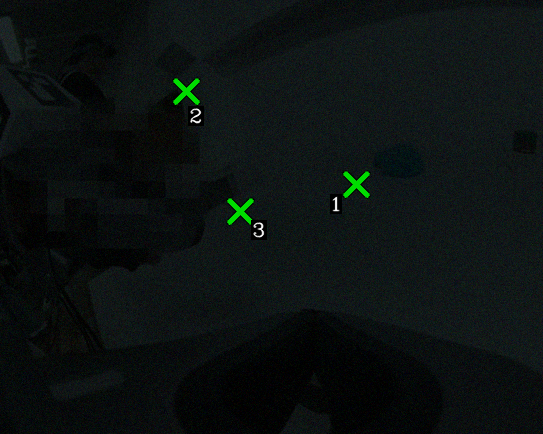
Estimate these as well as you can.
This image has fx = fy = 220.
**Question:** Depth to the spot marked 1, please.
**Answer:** 55.4cm

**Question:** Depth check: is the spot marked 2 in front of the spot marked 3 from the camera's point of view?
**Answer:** nope

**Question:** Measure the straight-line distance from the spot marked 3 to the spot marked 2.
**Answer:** 142.0cm

